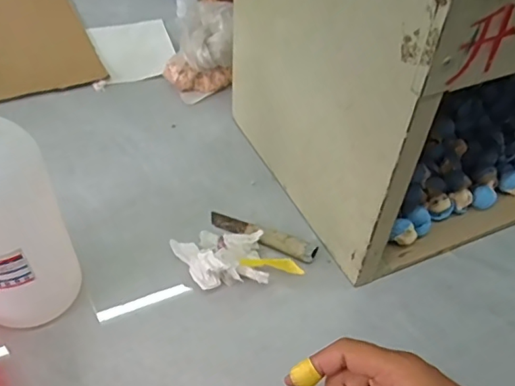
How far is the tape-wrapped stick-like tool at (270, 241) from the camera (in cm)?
54.6
